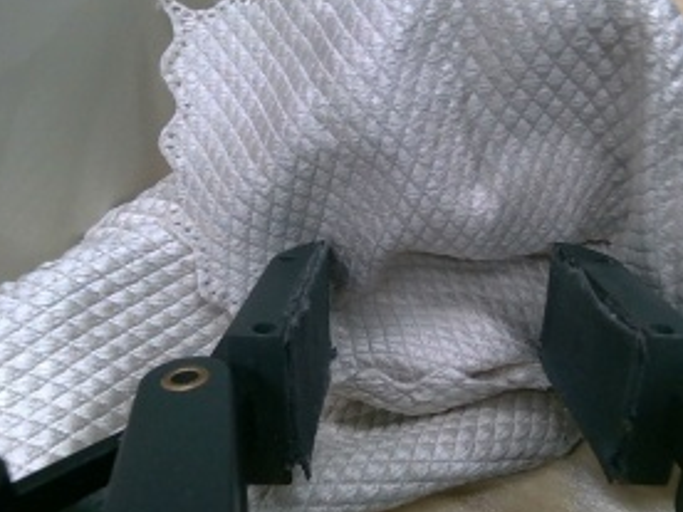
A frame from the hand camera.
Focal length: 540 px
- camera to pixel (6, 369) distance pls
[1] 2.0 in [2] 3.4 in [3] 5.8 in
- [2] 3.4 in
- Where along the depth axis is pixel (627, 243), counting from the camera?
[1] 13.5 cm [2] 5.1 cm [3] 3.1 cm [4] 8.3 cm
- [4] 8.3 cm
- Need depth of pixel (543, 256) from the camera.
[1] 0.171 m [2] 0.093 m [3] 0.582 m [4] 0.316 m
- [2] 0.093 m
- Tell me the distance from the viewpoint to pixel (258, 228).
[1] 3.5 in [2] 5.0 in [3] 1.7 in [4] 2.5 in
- [1] 3.5 in
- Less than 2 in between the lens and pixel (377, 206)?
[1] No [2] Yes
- [1] No
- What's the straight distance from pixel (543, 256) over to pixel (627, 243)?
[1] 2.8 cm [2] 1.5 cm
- [2] 1.5 cm
